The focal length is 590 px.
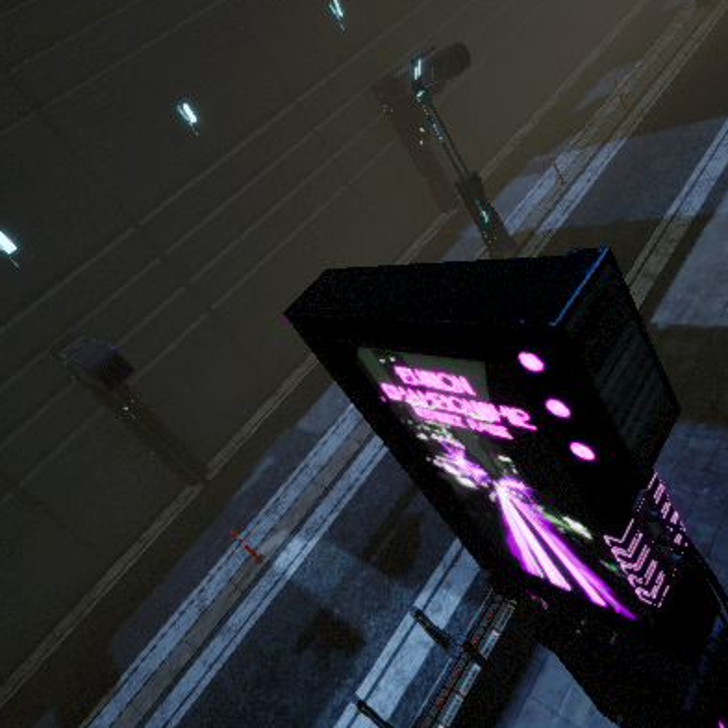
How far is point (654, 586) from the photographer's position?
12.1 feet

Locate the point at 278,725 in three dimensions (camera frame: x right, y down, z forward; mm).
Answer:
(-1245, 5276, 9256)

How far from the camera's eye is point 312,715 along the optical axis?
29.7ft

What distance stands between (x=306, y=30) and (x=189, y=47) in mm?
3911

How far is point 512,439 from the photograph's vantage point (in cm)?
360

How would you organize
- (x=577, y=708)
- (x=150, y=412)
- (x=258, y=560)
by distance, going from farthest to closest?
(x=150, y=412) → (x=258, y=560) → (x=577, y=708)

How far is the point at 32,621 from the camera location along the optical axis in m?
14.4

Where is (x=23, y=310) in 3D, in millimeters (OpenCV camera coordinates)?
(-7674, -1271, 13498)

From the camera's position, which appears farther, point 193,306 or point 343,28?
point 343,28

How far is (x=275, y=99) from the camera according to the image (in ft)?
54.2

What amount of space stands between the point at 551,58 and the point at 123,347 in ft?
67.5

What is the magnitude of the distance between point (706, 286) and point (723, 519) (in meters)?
5.00

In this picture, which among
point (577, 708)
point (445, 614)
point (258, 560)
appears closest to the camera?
point (577, 708)

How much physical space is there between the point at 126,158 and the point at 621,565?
14.5 meters

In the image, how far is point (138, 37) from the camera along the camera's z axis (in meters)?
14.0

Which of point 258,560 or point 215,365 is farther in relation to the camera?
point 215,365

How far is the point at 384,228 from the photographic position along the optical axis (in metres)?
19.3

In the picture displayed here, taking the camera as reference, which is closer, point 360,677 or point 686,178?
point 360,677

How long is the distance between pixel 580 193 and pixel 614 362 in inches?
595

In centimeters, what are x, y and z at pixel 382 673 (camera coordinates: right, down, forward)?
(28, 439, 890)

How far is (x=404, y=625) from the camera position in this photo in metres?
9.27

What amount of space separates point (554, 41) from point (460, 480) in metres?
25.0

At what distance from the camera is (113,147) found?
14.2m
